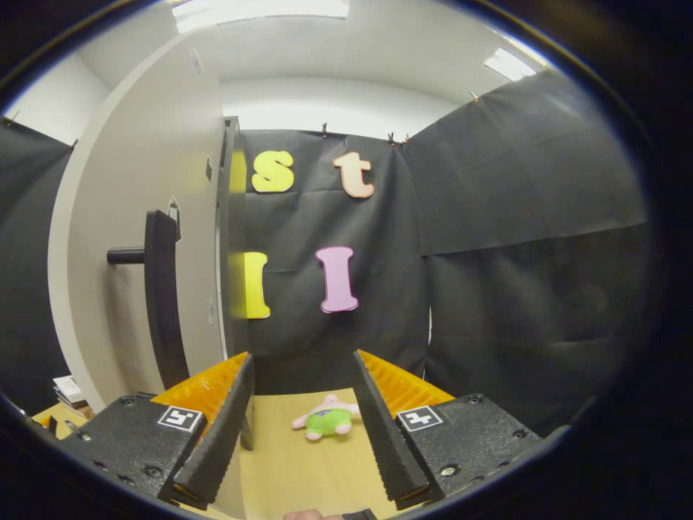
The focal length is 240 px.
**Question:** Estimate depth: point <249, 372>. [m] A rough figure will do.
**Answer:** Around 0.12 m.

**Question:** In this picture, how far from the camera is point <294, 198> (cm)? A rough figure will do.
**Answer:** Around 95 cm.

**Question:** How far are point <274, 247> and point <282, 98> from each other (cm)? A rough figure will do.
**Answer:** Around 93 cm.

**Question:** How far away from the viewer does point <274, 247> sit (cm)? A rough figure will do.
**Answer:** Around 91 cm.

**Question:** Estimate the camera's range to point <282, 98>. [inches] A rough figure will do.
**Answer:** Around 37 in.

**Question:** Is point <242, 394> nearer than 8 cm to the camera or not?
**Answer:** No.

